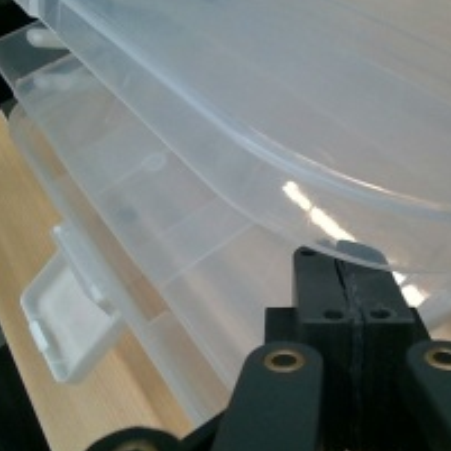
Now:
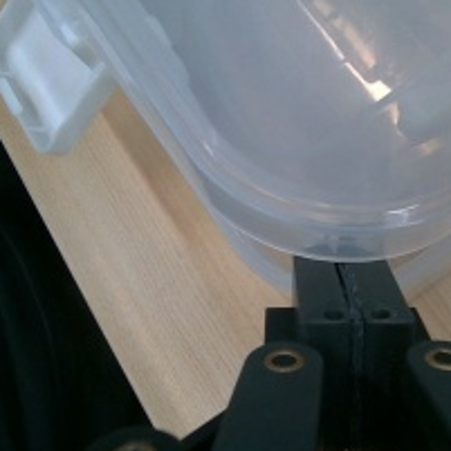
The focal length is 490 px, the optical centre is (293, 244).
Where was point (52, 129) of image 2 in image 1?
[71, 362]
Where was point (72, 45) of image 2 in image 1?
[98, 301]
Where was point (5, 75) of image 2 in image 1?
[36, 317]
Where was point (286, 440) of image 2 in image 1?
on the gripper
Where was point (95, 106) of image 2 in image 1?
[108, 343]
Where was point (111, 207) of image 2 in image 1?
[110, 424]
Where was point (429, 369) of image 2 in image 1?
on the gripper
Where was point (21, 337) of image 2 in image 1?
out of view
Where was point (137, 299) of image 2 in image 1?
out of view
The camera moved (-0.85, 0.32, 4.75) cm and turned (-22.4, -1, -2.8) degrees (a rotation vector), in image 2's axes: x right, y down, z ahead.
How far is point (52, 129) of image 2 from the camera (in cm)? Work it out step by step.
In image 1: (71, 362)
Lens distortion: small
Corrected for the turn = (71, 362) rotated by (22.4, 1, 2.8) degrees = (83, 157)
Disparity in x = 83 - 52 = 31 px
Pixels from centre = 83 - 293 = -210 px
Depth = (focal length * move right - pixels from centre * move ahead) / disparity = (490 * (-0.85) - (-210) * 4.75) / 31 = (-416.5 - (-997.5)) / 31 = 581 / 31 = 18.7 cm
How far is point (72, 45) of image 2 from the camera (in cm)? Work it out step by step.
In image 1: (98, 301)
Lens distortion: small
Corrected for the turn = (98, 301) rotated by (22.4, 1, 2.8) degrees = (103, 96)
Disparity in y = 96 - 45 = 51 px
Pixels from centre = 96 - 244 = -148 px
Depth = (focal length * move down - pixels from centre * move ahead) / disparity = (490 * 0.32 - (-148) * 4.75) / 51 = (156.8 - (-703)) / 51 = 859.8 / 51 = 16.9 cm
